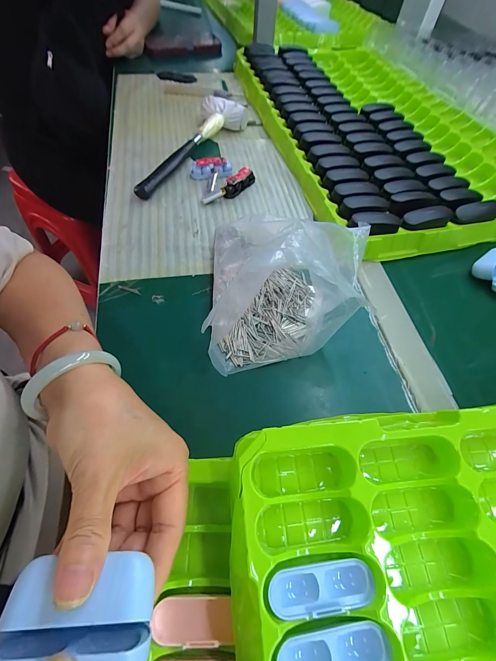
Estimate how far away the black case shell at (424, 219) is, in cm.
39.1
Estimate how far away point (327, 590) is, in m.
0.182
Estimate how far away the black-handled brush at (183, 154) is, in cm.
46.3
